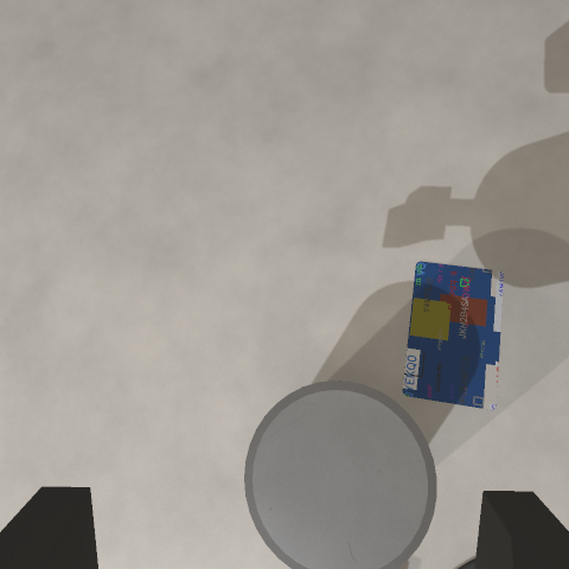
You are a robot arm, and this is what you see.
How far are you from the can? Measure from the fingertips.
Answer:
The gap is 94 mm.
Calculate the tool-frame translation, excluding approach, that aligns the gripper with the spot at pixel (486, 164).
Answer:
Move 134 mm to the right and 74 mm up to align with the spot at pixel (486, 164).
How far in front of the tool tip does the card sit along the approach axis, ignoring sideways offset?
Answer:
203 mm or so.
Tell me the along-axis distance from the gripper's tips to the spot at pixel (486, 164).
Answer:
257 mm along the approach axis.
